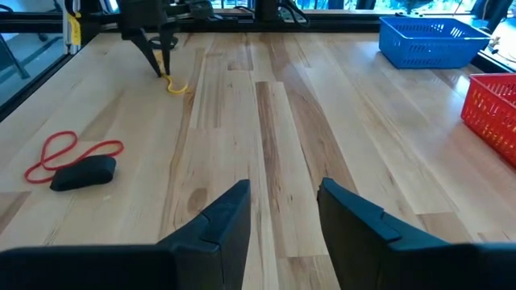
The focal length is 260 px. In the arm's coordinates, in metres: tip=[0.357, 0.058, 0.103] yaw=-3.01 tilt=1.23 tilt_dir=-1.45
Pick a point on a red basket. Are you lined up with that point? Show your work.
Red basket: pixel (488, 115)
Going straight down, the gripper lands: below the image
Gap right in the image ≈ 0.253 m
Gap up in the image ≈ 0.182 m
Image right, in the arm's axes = (cos(yaw), sin(yaw)) = (cos(-3.01), sin(-3.01)) = (-0.991, -0.131)
Image up, in the arm's axes = (-sin(yaw), cos(yaw)) = (0.131, -0.991)
Move = gap right × image right + gap up × image up = 0.253 × (-0.991, -0.131) + 0.182 × (0.131, -0.991) = (-0.227, -0.214) m
Target = tip + move = (0.357, 0.058) + (-0.227, -0.214) = (0.130, -0.156) m
Distance to move = √((-0.227)² + (-0.214)²) = 0.312 m
Lined up (within 0.02 m)? 0.312 ≥ 0.02, so no
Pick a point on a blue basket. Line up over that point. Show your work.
Blue basket: pixel (423, 43)
Going straight down, the gripper lands: below the image
Gap right in the image ≈ 0.250 m
Gap up in the image ≈ 0.356 m
Image right, in the arm's axes = (cos(yaw), sin(yaw)) = (cos(-3.01), sin(-3.01)) = (-0.991, -0.131)
Image up, in the arm's axes = (-sin(yaw), cos(yaw)) = (0.131, -0.991)
Move = gap right × image right + gap up × image up = 0.250 × (-0.991, -0.131) + 0.356 × (0.131, -0.991) = (-0.201, -0.386) m
Target = tip + move = (0.357, 0.058) + (-0.201, -0.386) = (0.156, -0.328) m
Distance to move = √((-0.201)² + (-0.386)²) = 0.435 m
Lined up before the move (within 0.02 m)? 0.435 ≥ 0.02, so no
